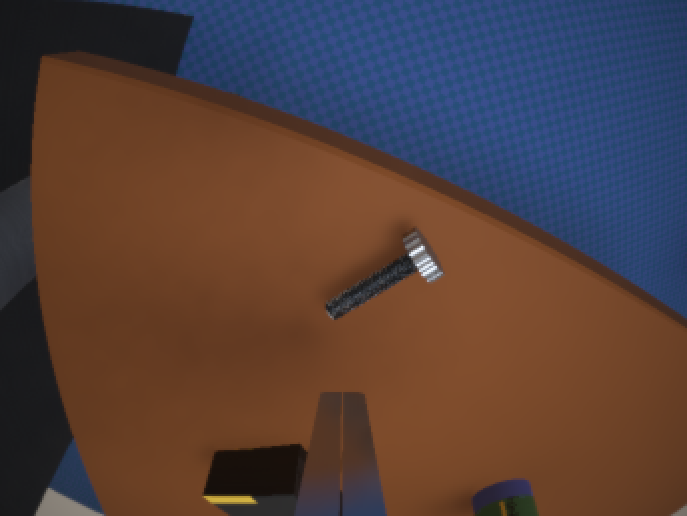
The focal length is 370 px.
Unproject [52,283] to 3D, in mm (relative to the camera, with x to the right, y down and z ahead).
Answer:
(-147, 13, 149)

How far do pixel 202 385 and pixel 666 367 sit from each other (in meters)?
0.284

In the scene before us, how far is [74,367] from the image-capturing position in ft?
0.595

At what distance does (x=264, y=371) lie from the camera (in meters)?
0.170

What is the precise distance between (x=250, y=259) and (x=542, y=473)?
0.271 meters

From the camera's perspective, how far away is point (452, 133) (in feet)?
3.074

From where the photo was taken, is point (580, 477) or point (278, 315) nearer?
point (278, 315)

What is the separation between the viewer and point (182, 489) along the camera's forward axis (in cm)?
25.6

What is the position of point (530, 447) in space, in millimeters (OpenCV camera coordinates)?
(126, 127, 208)

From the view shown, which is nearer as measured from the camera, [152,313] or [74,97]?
[74,97]

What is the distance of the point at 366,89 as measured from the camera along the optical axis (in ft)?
2.913

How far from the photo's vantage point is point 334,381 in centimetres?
17.2

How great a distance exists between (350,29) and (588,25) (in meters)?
0.675

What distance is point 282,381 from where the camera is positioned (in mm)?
173

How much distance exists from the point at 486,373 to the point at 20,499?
1.101 meters

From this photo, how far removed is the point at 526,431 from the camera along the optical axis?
197mm

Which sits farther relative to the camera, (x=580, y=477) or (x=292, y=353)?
(x=580, y=477)

